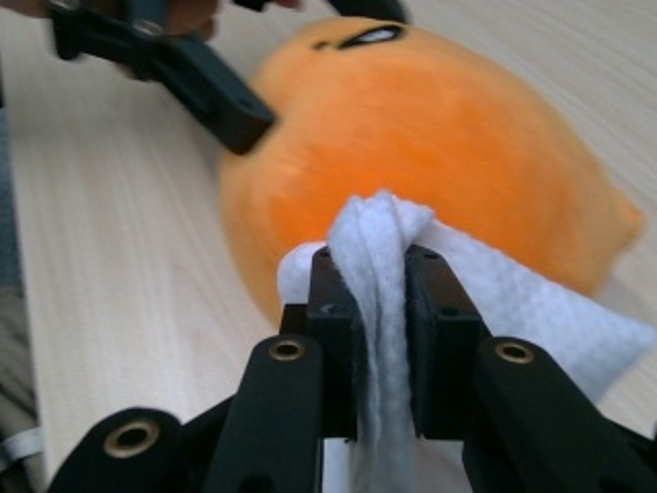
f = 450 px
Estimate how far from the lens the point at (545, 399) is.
approx. 5.7 centimetres
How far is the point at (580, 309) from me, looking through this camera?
approx. 11.0 centimetres
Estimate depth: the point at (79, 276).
approx. 21.4 centimetres
